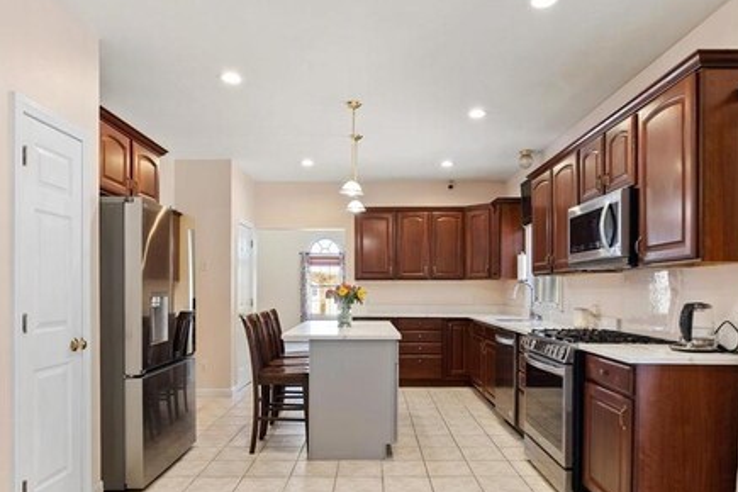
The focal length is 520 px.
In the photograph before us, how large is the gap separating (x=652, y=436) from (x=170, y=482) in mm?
2791

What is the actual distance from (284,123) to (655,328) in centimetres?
337

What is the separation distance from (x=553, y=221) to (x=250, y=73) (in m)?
2.57

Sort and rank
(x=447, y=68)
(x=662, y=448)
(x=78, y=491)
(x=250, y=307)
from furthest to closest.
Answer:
(x=250, y=307)
(x=447, y=68)
(x=78, y=491)
(x=662, y=448)

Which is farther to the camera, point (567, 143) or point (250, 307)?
point (250, 307)

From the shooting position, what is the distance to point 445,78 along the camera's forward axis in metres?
3.80

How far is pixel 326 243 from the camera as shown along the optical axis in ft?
31.0

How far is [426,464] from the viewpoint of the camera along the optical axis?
3.55 m

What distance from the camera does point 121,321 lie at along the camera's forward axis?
10.2 feet

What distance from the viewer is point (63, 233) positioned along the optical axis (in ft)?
9.05

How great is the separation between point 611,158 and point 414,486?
237 centimetres

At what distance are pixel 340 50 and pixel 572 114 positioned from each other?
2.26 metres

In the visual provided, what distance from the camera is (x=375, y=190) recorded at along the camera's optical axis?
7099 mm

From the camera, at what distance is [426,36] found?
320 cm

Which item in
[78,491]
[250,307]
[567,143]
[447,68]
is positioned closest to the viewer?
[78,491]

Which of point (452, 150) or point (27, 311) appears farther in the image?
point (452, 150)

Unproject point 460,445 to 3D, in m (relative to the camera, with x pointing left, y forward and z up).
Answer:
(-0.73, 3.98, -1.58)

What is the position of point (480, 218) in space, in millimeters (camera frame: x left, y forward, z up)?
(-1436, 6706, 342)

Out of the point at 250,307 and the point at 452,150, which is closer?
the point at 452,150

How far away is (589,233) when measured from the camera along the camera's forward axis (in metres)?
3.45

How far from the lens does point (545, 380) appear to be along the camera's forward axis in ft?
10.6

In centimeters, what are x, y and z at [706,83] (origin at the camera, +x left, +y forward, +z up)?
(-154, 242, 73)

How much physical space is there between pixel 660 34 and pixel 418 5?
4.86ft
